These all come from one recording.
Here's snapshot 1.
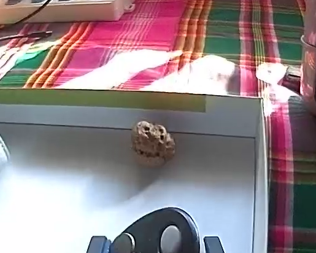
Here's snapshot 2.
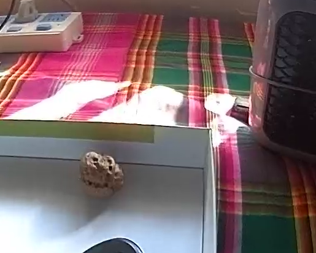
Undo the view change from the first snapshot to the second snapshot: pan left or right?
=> left
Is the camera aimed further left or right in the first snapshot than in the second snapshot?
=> left
